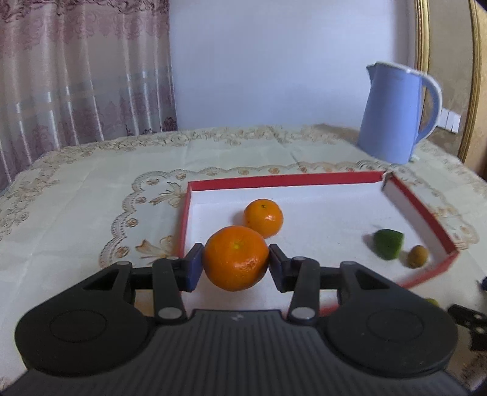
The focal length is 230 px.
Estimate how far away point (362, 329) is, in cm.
4.8
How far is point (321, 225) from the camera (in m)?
0.265
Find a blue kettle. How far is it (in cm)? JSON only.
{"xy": [389, 135], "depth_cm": 42.2}
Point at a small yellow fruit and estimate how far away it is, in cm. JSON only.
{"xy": [418, 255], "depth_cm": 18.9}
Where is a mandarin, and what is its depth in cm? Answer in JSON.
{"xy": [236, 253], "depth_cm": 12.9}
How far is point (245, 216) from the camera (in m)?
0.239
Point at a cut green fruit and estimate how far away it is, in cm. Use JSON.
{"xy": [388, 241], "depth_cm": 20.9}
